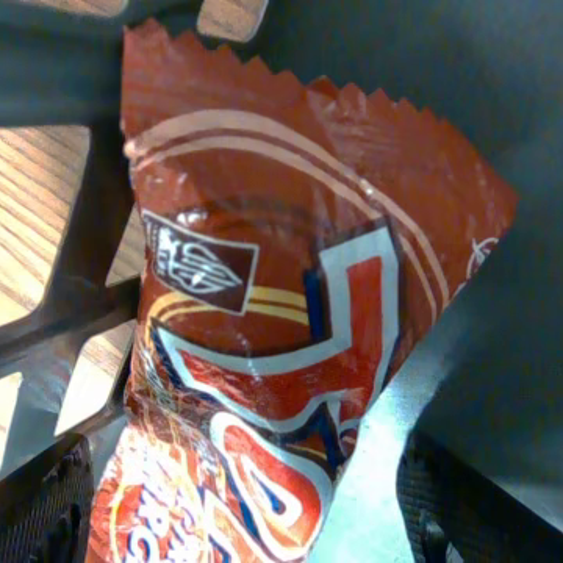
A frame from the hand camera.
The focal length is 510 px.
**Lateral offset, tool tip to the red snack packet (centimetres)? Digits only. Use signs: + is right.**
+0.9

